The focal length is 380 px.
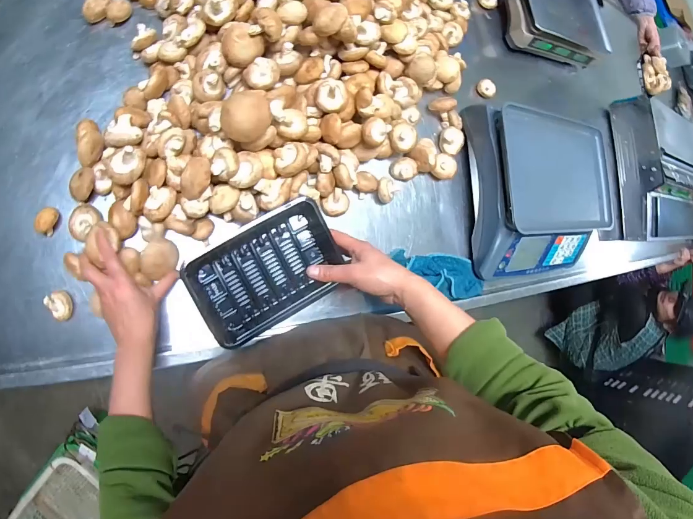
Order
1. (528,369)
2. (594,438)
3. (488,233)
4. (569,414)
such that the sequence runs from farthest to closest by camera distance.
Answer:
(488,233) → (528,369) → (569,414) → (594,438)

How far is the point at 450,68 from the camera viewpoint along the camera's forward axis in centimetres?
62.7

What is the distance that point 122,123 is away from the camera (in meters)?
0.445

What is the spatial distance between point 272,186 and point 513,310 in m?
1.663

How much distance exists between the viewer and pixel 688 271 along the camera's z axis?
1422mm

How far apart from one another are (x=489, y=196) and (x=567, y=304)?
1311mm

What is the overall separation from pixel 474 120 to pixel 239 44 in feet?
1.450

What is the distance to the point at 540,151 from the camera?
2.013 ft

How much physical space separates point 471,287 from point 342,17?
0.522m

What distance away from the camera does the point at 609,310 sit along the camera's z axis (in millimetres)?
1374

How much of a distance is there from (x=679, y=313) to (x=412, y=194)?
1.233 meters

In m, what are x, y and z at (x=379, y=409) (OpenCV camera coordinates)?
(0.022, 0.111, 0.265)

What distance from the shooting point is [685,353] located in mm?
1276

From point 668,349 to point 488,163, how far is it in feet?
5.458

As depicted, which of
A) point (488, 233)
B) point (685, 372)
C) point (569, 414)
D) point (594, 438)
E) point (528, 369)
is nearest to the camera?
point (594, 438)

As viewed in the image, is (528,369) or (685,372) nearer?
(528,369)

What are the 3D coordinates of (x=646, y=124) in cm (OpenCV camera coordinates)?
(82.6, -41.0, 77.7)

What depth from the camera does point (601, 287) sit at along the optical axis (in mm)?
1456

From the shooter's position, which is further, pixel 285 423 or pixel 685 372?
pixel 685 372

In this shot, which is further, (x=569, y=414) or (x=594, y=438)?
(x=569, y=414)

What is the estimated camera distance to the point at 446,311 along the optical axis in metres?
0.436

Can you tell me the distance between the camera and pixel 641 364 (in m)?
1.546

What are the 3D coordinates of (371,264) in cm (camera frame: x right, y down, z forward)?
(3.1, 0.6, 47.8)
